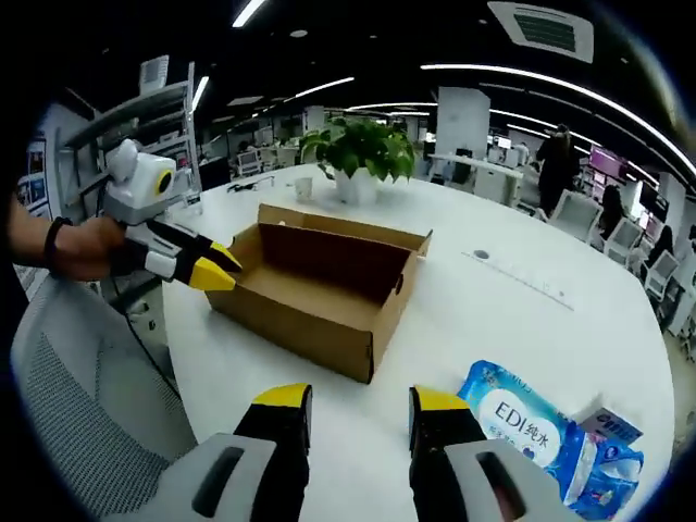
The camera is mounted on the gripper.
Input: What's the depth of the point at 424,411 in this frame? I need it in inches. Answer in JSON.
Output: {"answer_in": 3.1}
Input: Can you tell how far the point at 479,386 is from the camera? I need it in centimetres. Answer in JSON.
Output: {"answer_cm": 18.5}
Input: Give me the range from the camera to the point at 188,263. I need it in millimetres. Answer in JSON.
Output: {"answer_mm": 172}
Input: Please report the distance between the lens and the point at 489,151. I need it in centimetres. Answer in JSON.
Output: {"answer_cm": 411.5}
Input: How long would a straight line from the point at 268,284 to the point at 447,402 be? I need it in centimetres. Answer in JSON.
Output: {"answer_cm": 35.9}
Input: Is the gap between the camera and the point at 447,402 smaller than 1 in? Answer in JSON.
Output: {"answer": false}
